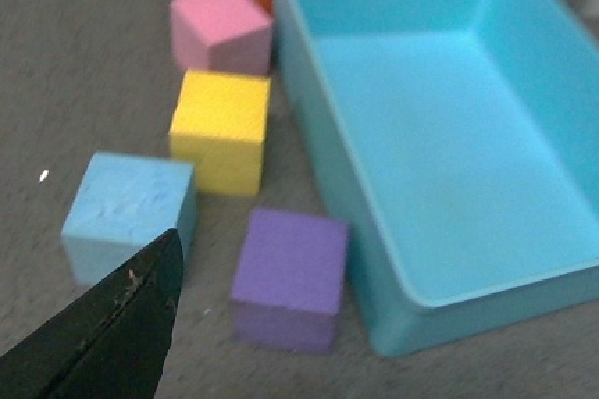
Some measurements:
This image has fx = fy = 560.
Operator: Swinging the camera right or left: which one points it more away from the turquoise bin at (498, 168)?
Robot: Left.
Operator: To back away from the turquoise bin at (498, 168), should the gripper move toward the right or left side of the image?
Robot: Left.
